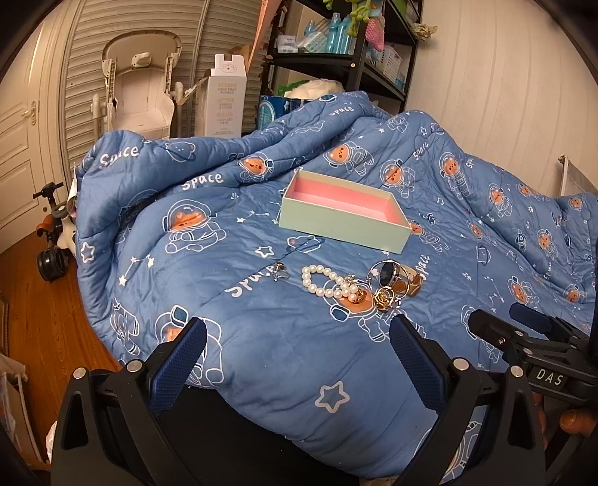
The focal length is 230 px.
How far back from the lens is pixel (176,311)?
~0.19 m

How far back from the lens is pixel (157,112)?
~0.94 m

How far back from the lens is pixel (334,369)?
~0.17 m

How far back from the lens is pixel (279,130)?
~0.52 m

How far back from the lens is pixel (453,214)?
~0.51 m

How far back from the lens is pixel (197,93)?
~0.58 m

